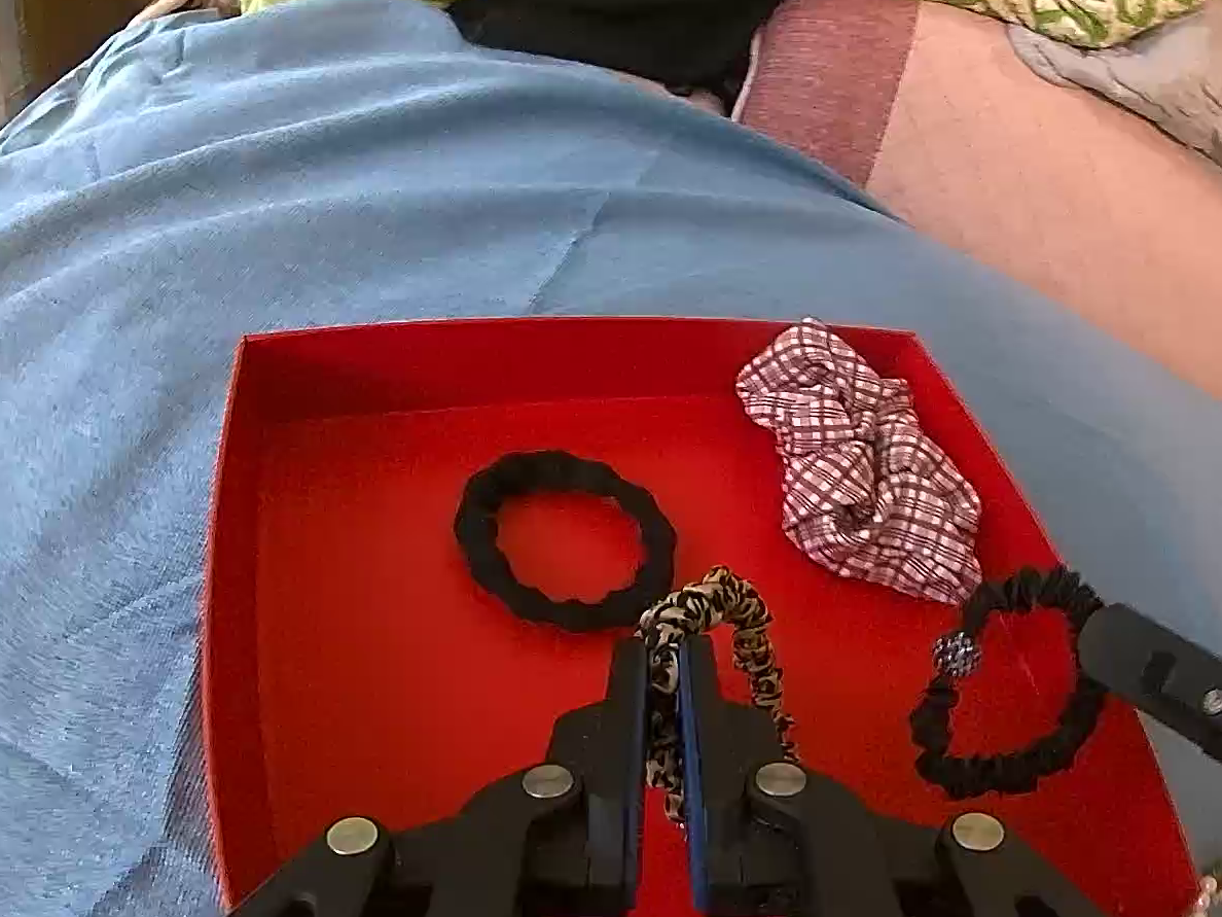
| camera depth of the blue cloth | 0.173 m |
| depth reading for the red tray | 0.139 m |
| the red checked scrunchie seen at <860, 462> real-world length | 0.099 m |
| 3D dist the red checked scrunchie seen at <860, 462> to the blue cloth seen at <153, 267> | 0.266 m |
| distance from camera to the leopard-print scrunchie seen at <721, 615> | 0.135 m |
